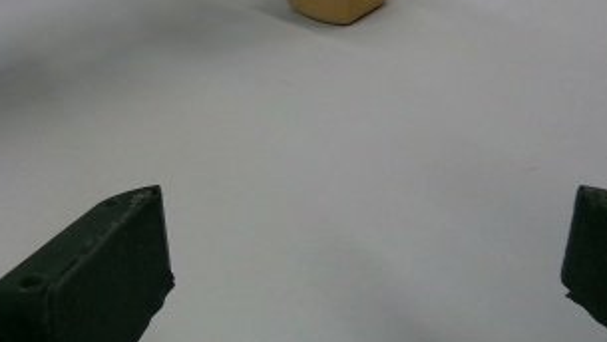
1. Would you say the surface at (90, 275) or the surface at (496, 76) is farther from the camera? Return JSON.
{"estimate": "surface at (496, 76)"}
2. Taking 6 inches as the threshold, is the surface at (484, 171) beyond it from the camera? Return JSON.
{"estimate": true}
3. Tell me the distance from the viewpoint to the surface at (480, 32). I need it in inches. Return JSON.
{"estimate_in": 11.1}
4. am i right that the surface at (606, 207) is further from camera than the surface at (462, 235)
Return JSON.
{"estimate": false}
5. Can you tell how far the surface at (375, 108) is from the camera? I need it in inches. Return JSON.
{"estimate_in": 9.5}
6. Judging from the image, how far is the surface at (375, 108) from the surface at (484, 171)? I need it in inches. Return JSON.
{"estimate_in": 2.9}
